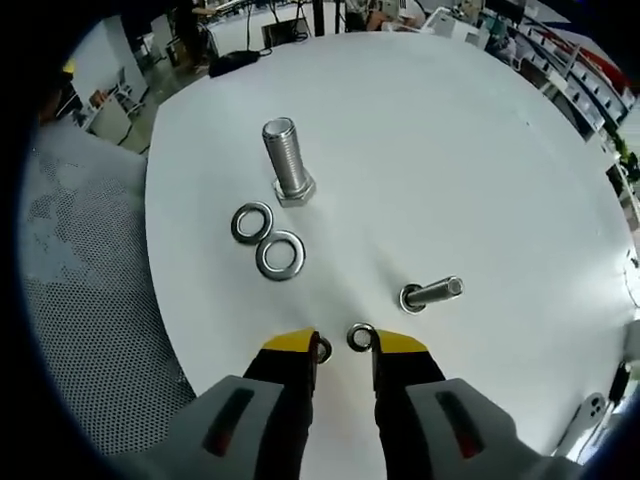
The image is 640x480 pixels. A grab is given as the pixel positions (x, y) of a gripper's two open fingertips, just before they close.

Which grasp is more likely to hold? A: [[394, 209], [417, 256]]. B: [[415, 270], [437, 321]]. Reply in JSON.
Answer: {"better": "B", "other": "misses"}

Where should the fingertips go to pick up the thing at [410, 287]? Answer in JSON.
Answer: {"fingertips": [[420, 268], [434, 322]]}

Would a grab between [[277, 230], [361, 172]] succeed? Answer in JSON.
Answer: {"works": false, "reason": "misses"}

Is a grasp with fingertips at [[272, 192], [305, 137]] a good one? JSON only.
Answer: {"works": true}

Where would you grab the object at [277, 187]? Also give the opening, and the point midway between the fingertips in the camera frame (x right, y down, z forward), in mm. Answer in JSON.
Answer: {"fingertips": [[245, 162], [332, 161]], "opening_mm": 60, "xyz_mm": [-33, -51, 129]}

